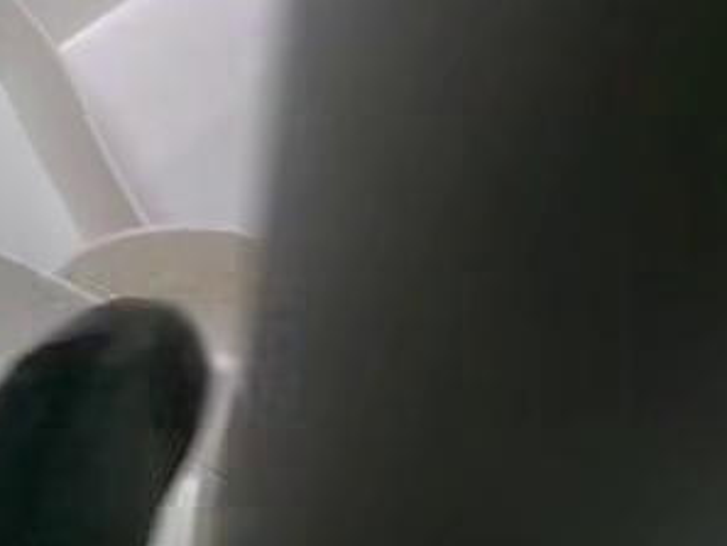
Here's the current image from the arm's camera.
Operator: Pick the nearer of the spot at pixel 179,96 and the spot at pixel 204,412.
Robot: spot at pixel 204,412
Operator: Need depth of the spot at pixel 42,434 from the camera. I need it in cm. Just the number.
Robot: 7
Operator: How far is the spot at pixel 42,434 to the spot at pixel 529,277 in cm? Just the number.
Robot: 4
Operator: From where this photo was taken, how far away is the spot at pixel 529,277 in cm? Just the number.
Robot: 8
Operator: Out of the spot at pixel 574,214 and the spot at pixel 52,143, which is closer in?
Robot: spot at pixel 574,214
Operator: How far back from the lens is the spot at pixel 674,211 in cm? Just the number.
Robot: 7
